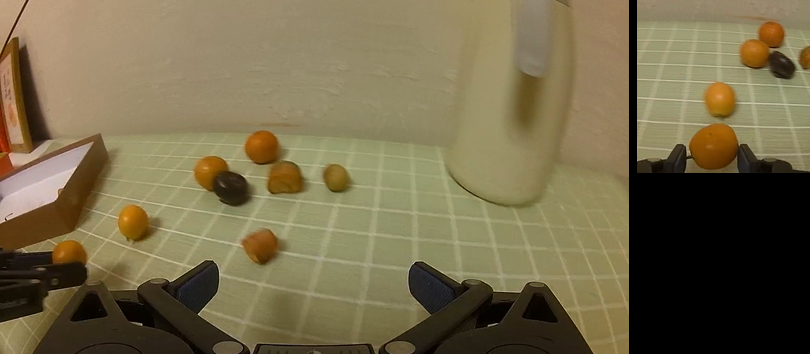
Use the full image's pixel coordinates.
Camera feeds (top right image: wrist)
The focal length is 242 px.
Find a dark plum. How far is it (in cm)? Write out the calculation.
Pixel: (781, 65)
Edges: (768, 59), (795, 73)
Size in the image = sqrt((795 - 768)^2 + (73 - 59)^2) = 30 px
Physical size: about 3.9 cm
Depth = focal length * physical size / size in the image = 242 * 3.9 / 30 = 31.5 cm
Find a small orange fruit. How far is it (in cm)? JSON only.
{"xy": [714, 147], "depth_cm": 14.3}
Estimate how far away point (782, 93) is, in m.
0.281
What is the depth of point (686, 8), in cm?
43.2
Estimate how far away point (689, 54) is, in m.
0.340
